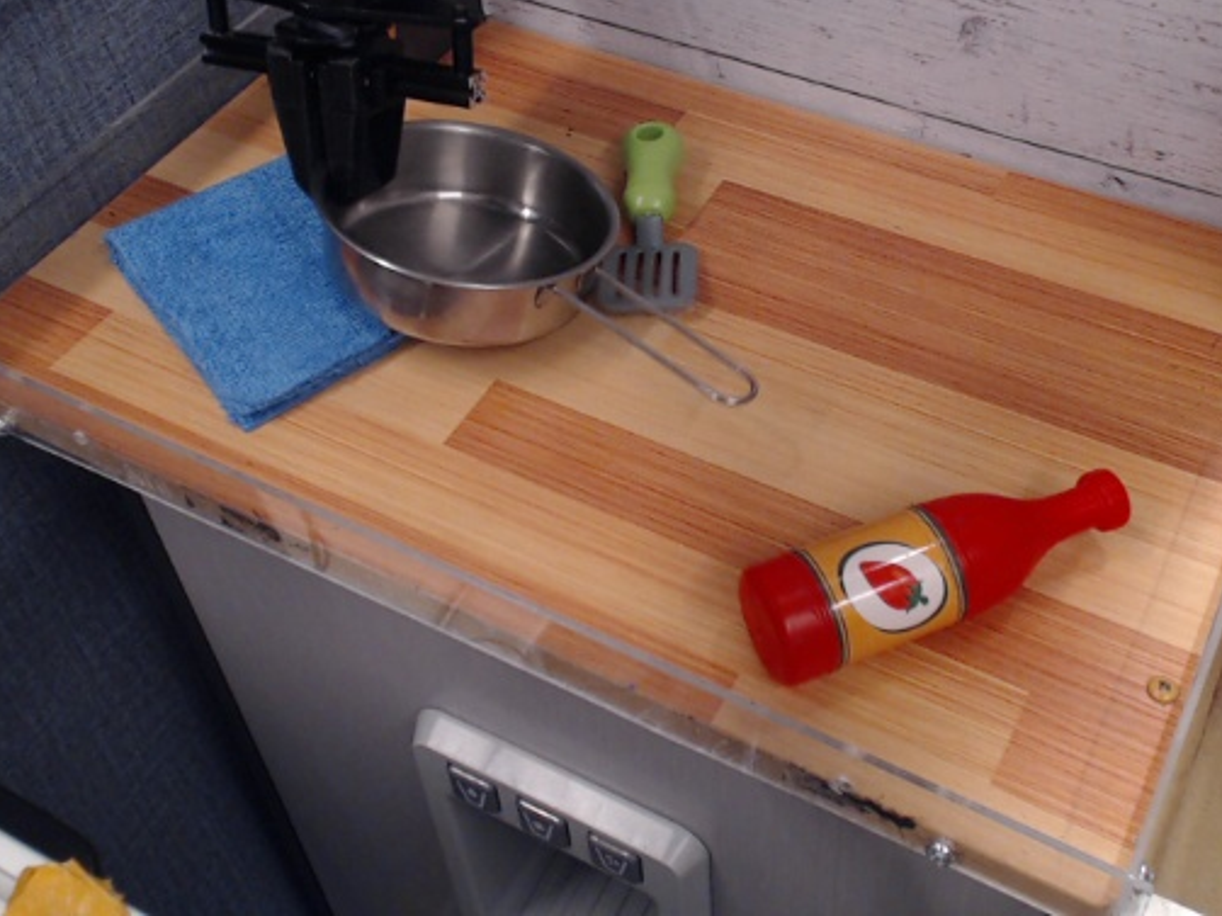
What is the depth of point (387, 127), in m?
0.49
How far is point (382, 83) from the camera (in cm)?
46.9
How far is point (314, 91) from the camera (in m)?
0.48
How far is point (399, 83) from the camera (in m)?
0.47
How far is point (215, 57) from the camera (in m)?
0.49
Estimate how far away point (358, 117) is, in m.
0.47
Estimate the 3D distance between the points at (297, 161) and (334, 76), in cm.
3.6
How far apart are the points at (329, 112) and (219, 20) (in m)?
0.06
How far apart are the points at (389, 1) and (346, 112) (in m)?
0.04
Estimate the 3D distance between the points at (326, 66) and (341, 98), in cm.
1.1
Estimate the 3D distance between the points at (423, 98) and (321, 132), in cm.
4.5
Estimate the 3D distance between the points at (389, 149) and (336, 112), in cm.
3.0
